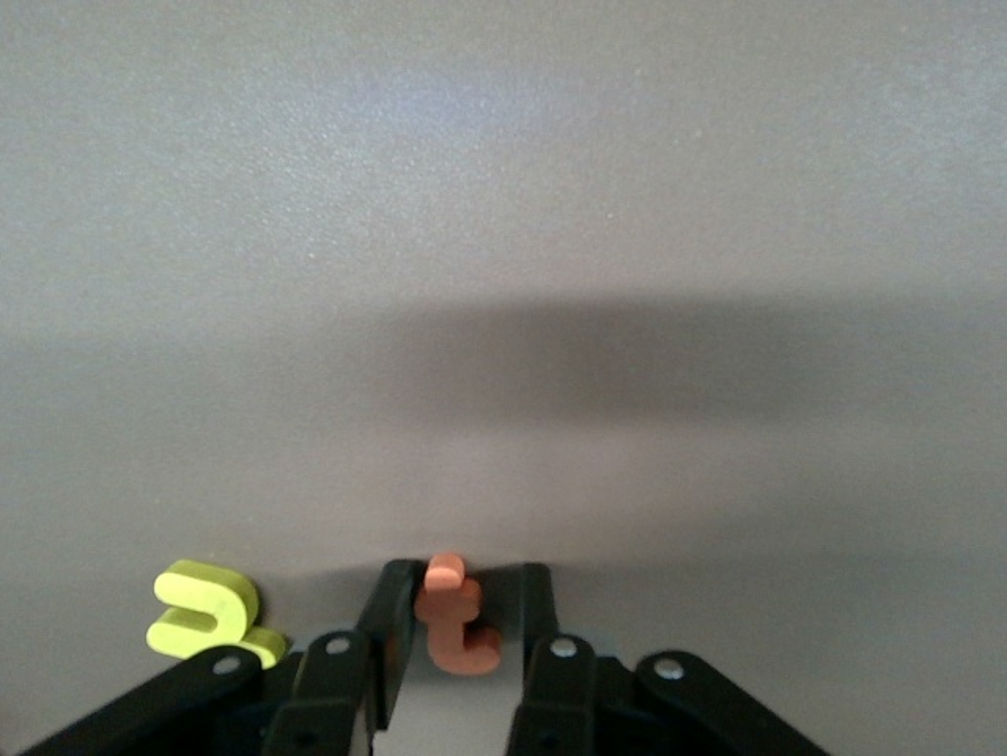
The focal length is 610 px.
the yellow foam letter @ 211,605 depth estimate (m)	0.152
